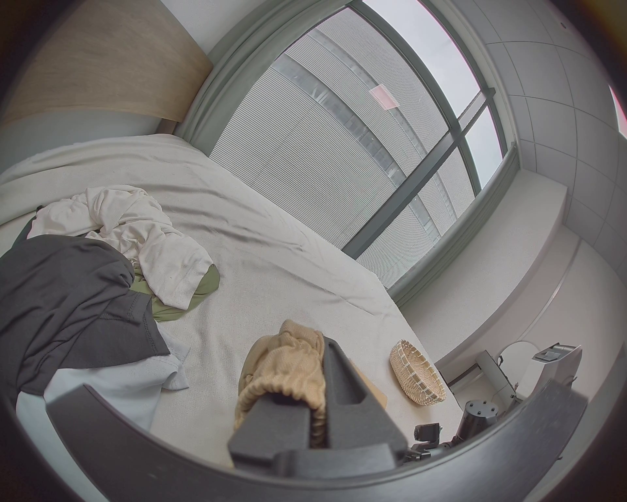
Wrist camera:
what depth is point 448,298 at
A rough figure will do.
152 centimetres.
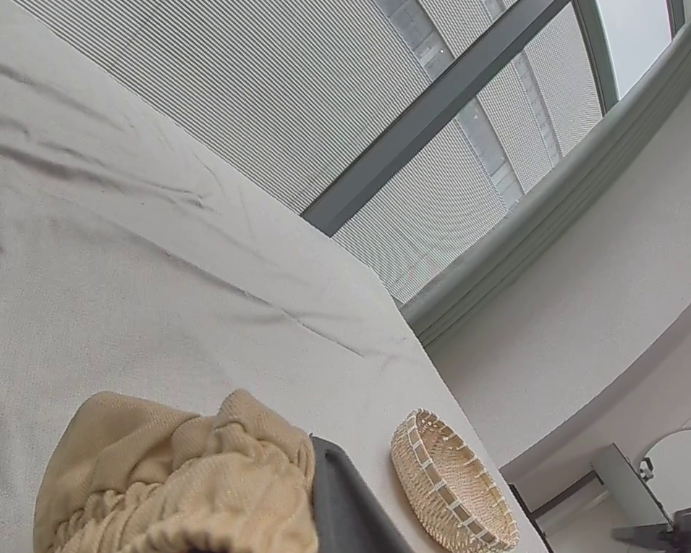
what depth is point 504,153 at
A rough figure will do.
163 centimetres.
